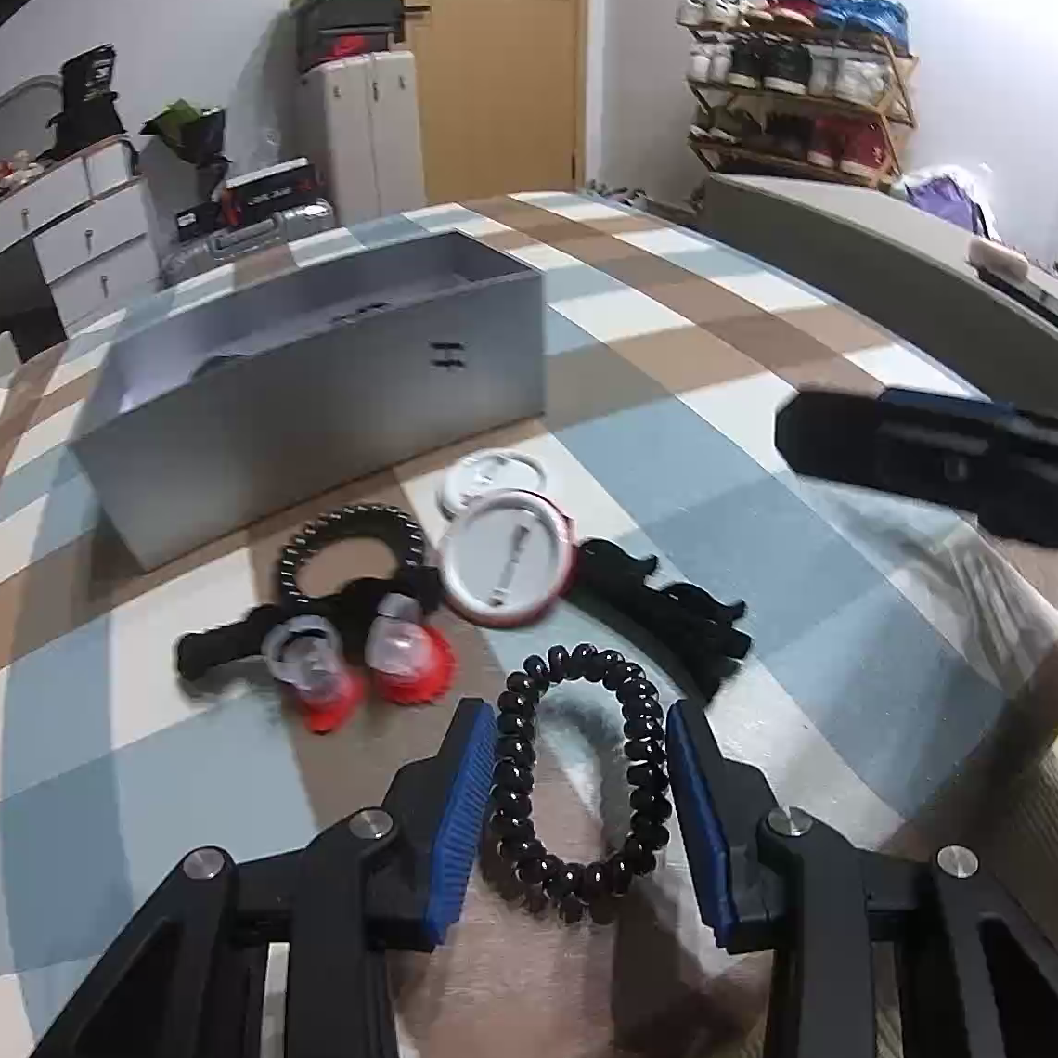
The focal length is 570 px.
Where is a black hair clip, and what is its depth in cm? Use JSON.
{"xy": [683, 617], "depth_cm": 15.3}
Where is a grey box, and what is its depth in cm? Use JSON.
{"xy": [287, 387], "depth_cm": 16.6}
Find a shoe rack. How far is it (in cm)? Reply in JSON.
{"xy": [792, 165], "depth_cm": 115.8}
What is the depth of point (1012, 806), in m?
0.12
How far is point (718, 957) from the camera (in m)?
0.10
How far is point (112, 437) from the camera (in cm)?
13.6
